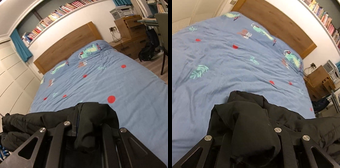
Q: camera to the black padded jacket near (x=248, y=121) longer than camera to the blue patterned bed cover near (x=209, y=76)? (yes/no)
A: no
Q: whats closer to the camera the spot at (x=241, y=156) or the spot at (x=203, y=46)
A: the spot at (x=241, y=156)
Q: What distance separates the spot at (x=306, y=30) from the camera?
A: 4.0 feet
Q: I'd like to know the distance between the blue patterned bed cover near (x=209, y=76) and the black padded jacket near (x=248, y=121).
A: 1.1 feet
